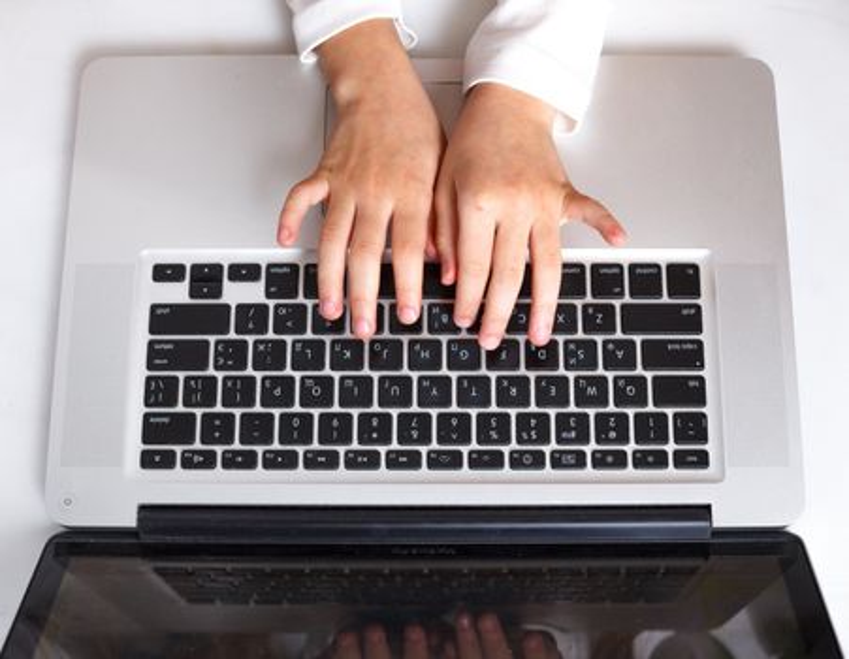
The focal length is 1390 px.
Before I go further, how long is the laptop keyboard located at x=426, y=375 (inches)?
about 11.1 inches
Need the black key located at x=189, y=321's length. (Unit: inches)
about 1.6 inches
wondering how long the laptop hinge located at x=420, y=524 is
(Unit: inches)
about 10.9 inches
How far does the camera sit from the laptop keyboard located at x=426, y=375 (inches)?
about 27.0 inches
